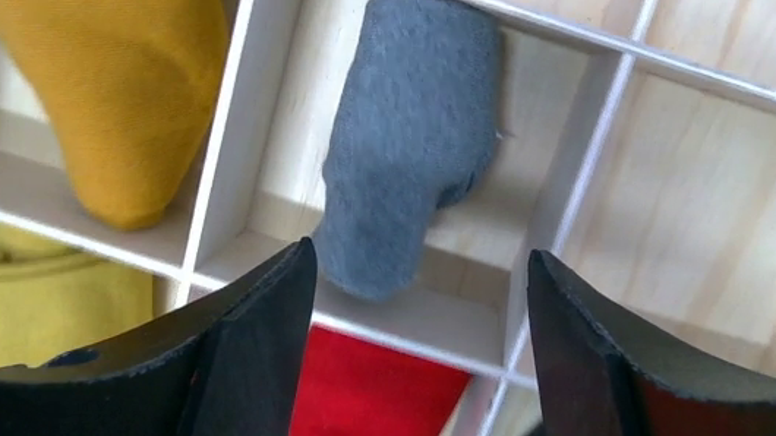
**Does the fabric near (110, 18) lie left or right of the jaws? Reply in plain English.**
The fabric near (110, 18) is positioned to the gripper's left.

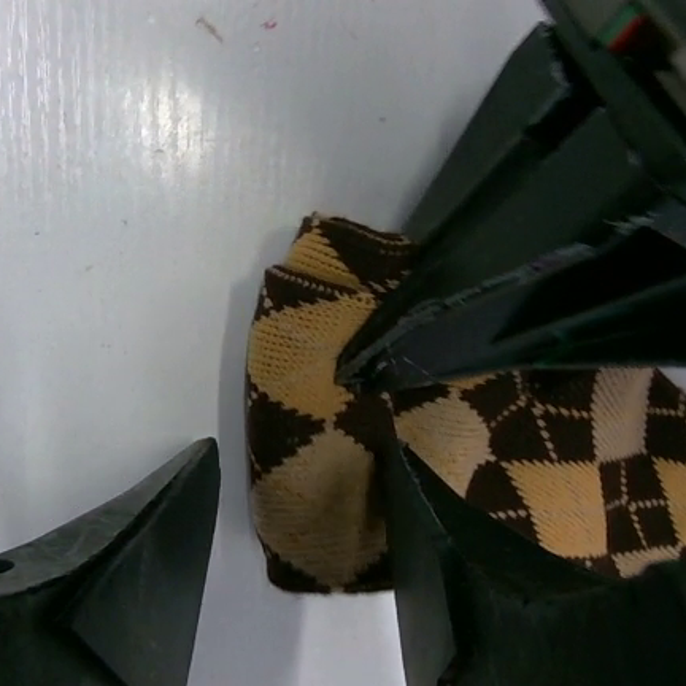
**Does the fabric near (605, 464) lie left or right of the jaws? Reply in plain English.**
The fabric near (605, 464) is positioned to the gripper's right.

